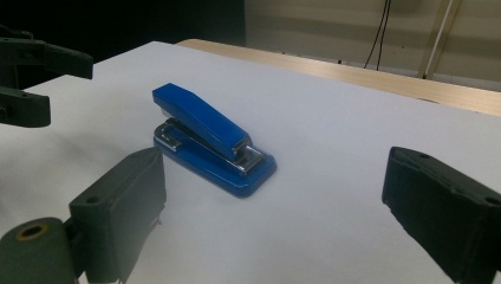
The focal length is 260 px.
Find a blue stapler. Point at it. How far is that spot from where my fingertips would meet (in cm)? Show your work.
Where the fingertips would meet: at (270, 161), depth: about 11.2 cm
Blue stapler: at (199, 137), depth: about 23.7 cm
Forward = object depth - fingertip depth = 23.7 - 11.2 = 12.5 cm
Right of the fingertips: about -5.6 cm
Down from the fingertips: about -1.2 cm
Total distance = sqrt(forward^2 + right^2 + down^2) = sqrt(12.5^2 + (-5.6)^2 + (-1.2)^2) = 13.7 cm
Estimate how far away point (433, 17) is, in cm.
110.4
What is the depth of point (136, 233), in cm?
7.3
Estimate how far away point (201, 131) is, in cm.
22.2
